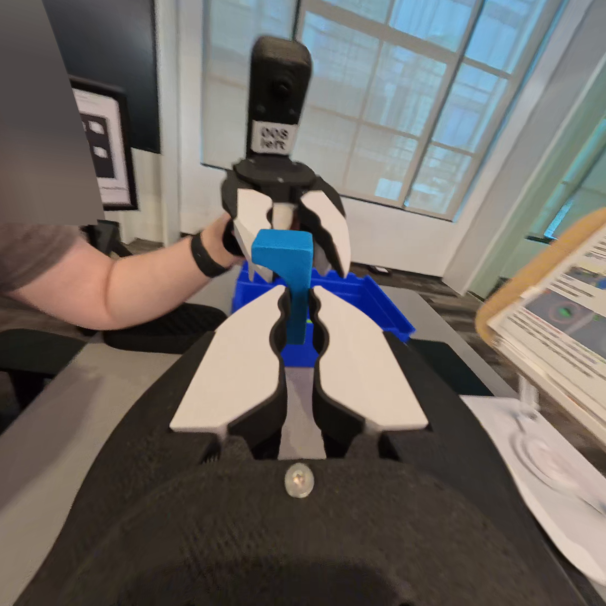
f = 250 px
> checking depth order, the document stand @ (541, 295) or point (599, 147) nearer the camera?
document stand @ (541, 295)
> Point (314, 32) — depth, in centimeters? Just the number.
218.1
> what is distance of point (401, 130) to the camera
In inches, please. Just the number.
103.4
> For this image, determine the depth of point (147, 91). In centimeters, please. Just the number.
105.3
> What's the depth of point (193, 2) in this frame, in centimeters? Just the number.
194.3
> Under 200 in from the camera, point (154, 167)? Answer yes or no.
yes
